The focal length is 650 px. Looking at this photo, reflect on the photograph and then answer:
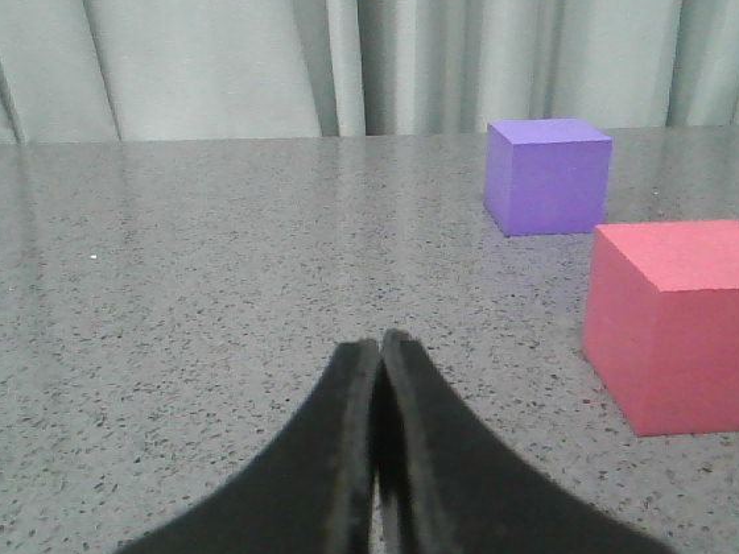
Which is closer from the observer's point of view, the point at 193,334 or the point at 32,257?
the point at 193,334

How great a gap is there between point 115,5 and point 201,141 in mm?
139

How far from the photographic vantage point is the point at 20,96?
59.4 centimetres

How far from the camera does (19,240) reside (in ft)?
1.344

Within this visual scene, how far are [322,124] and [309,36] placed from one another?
8.6 cm

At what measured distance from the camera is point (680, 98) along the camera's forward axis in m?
0.652

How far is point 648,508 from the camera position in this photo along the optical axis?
0.205m

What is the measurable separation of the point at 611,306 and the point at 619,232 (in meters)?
0.030

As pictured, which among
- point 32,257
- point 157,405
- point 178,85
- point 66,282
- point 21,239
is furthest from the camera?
point 178,85

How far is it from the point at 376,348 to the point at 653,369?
0.472ft

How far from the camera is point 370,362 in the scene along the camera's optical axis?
4.32 inches

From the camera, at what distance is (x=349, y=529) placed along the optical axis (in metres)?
0.066

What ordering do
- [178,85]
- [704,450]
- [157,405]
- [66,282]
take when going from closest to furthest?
[704,450] < [157,405] < [66,282] < [178,85]

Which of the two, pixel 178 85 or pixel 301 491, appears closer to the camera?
pixel 301 491

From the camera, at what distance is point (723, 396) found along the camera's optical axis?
229mm

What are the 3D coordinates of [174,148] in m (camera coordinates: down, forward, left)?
(-0.121, 0.603, 0.182)

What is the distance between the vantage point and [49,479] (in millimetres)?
223

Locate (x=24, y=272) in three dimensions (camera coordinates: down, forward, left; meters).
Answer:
(-0.003, 0.370, 0.194)

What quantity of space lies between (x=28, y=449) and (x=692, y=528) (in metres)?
0.220

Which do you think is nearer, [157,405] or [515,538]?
[515,538]

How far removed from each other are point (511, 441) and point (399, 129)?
45.9cm

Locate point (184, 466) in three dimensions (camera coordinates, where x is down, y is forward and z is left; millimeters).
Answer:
(64, 227, 63)

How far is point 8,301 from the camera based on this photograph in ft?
1.107
